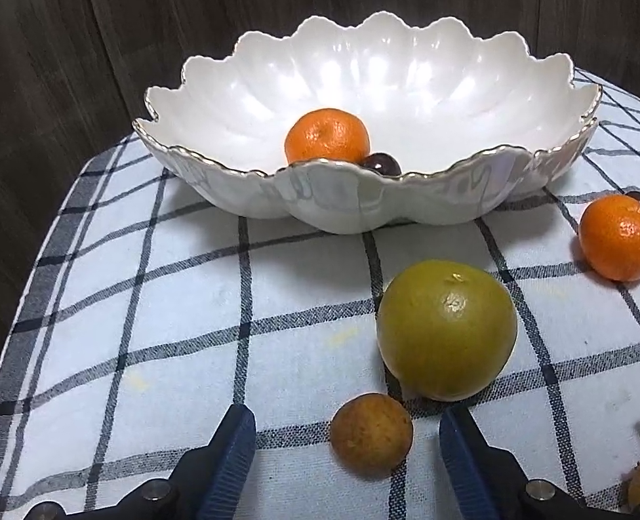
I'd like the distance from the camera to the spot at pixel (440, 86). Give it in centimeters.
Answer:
about 30.9 cm
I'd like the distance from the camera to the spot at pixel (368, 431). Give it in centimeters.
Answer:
about 10.9 cm
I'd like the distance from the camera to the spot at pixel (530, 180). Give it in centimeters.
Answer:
about 16.3 cm
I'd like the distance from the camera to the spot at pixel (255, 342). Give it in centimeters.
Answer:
about 16.5 cm
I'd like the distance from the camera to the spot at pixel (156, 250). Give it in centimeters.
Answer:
about 22.1 cm
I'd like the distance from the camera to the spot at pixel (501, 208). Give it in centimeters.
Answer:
about 20.9 cm
